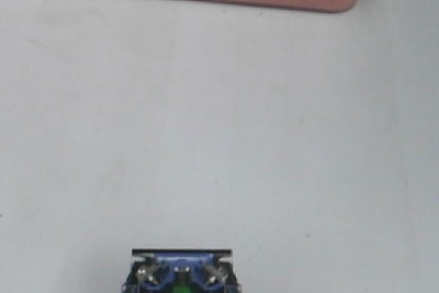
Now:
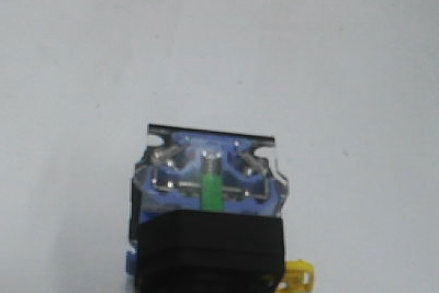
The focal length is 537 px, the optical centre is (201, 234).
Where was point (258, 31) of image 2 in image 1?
[229, 130]
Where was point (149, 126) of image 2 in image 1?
[133, 251]
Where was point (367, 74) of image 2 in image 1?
[324, 157]
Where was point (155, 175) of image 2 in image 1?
[138, 291]
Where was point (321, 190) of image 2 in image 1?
[286, 269]
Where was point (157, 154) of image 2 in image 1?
[140, 271]
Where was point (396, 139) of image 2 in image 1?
[350, 215]
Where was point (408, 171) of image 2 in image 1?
[361, 243]
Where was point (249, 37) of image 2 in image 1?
[222, 137]
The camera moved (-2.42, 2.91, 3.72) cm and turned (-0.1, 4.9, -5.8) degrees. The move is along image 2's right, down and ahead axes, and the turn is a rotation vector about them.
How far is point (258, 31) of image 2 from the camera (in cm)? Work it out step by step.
In image 1: (229, 130)
Lens distortion: small
Without the rotation = (229, 130) rotated by (0.1, -4.9, 5.8) degrees = (194, 130)
Shift in y = 130 - 31 = 99 px
Pixels from centre = 130 - 234 = -104 px
Depth = (focal length * move down - pixels from centre * move ahead) / shift = (537 * 2.91 - (-104) * 3.72) / 99 = (1562.67 - (-386.88)) / 99 = 1949.55 / 99 = 19.7 cm
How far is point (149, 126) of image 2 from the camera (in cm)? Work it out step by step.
In image 1: (133, 251)
Lens distortion: small
Without the rotation = (133, 251) rotated by (0.1, -4.9, 5.8) degrees = (84, 241)
Shift in y = 241 - 126 = 115 px
Pixels from centre = 241 - 234 = 7 px
Depth = (focal length * move down - pixels from centre * move ahead) / shift = (537 * 2.91 - 7 * 3.72) / 115 = (1562.67 - 26.04) / 115 = 1536.63 / 115 = 13.4 cm
